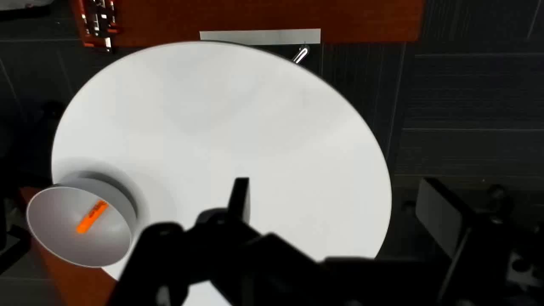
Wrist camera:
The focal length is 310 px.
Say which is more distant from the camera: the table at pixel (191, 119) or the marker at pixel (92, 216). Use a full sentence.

Between the table at pixel (191, 119) and the marker at pixel (92, 216), the greater distance from the camera belongs to the marker.

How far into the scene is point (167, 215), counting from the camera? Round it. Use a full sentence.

Relative to the camera, point (167, 215) sits at a depth of 0.6 meters.

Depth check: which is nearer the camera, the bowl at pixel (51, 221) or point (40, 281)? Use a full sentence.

For the bowl at pixel (51, 221) versus point (40, 281), closer to the camera is the bowl at pixel (51, 221).

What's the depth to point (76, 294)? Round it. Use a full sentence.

Point (76, 294) has a depth from the camera of 2.1 meters.

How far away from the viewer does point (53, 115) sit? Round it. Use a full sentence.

Relative to the camera, point (53, 115) sits at a depth of 1.3 meters.

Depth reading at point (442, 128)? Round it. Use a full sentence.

Relative to the camera, point (442, 128) sits at a depth of 1.3 meters.

